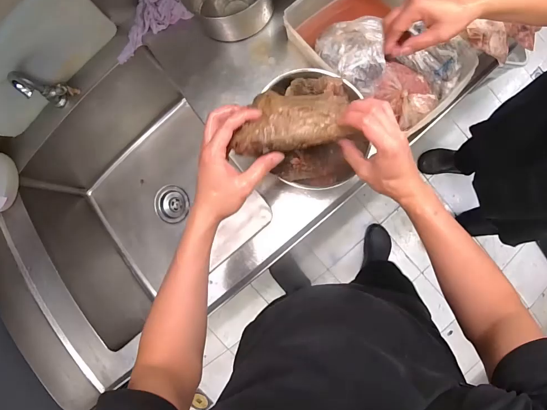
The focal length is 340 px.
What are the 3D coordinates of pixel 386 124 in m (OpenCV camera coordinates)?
(0.140, -0.101, 0.403)

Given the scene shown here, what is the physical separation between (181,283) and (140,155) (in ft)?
2.45

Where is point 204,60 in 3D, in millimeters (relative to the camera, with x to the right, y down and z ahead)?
(-157, -304, 680)

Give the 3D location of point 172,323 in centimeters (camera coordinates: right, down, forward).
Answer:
(-13.3, 15.1, 40.7)

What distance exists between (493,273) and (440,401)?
21.6 centimetres

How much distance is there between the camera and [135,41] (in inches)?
27.45

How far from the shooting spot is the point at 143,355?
0.39 meters

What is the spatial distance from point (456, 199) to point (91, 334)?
1.51 meters

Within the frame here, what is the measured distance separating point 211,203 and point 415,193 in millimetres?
264

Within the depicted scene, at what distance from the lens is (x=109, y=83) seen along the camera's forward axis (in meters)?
0.82

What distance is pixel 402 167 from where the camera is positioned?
41.0 centimetres

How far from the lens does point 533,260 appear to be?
4.441 feet

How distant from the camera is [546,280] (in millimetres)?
1326

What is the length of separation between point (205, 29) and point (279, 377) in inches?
26.23

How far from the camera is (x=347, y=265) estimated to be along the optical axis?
56.50 inches

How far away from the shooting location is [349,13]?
701 mm

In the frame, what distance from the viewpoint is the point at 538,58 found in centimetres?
143.0
